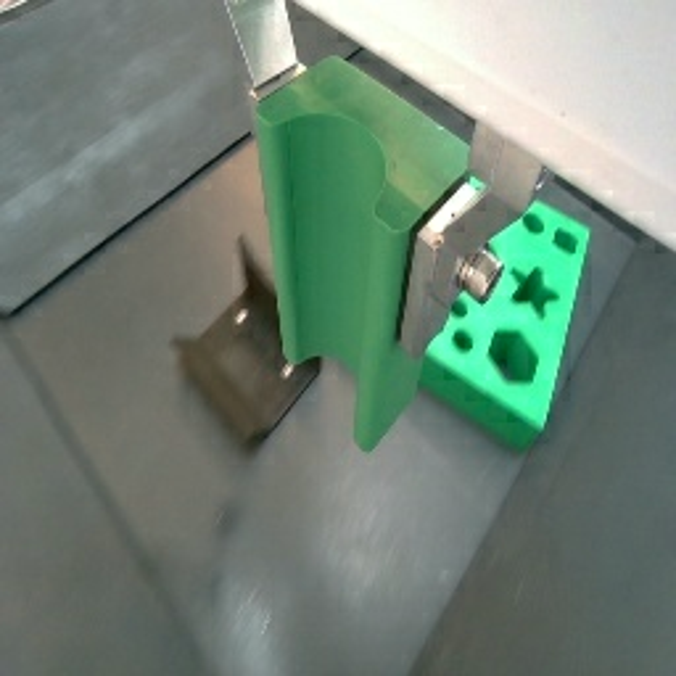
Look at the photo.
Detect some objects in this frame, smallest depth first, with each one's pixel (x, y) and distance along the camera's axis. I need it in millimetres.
- green shape sorter block: [349, 170], 134 mm
- dark metal bracket: [238, 363], 452 mm
- green shape sorter block: [497, 363], 470 mm

